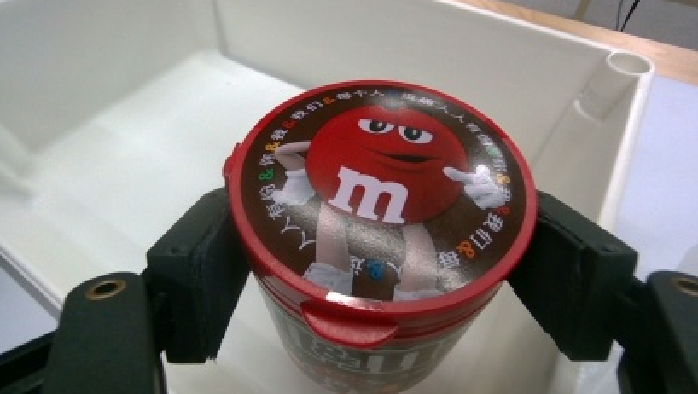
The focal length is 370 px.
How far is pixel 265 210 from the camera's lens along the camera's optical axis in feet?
0.22

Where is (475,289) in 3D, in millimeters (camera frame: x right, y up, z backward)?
(21, -15, -61)

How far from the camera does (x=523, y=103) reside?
19.4 centimetres

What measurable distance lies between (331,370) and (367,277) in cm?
3.1

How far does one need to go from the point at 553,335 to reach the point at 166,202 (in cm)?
20.3

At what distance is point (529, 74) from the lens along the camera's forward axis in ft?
0.60

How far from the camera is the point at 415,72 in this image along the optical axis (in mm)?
218

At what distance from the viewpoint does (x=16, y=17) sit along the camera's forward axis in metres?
0.20

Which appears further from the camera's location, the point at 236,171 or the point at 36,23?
the point at 36,23

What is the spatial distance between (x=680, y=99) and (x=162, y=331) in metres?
0.35

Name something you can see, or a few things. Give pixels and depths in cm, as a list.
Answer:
- red lid (379, 191): 7.1 cm

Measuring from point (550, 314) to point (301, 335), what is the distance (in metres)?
0.05

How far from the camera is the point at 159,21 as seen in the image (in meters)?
0.26

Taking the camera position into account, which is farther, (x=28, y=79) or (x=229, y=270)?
(x=28, y=79)

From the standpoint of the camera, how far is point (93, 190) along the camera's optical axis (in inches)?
8.66

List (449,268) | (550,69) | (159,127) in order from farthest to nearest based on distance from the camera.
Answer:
(159,127) > (550,69) > (449,268)

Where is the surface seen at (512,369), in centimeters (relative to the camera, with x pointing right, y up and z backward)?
(5.1, -5.4, -11.4)

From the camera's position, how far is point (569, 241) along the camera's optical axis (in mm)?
72
